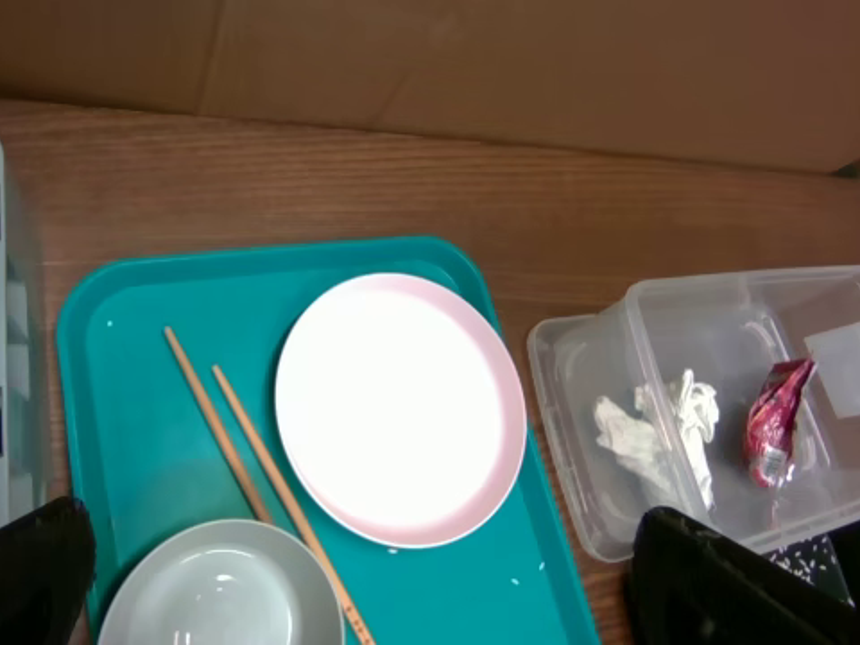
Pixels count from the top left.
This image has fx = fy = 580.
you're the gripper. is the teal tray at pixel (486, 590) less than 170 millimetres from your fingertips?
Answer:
Nope
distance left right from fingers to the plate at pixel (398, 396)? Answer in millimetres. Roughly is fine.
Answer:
Right 22 millimetres
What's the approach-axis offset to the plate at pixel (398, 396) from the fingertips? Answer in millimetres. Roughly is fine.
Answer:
275 millimetres
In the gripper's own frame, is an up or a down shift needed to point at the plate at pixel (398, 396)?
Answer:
Down
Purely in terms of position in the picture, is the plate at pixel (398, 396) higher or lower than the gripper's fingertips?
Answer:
Higher
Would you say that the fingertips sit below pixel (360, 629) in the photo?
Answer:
Nope
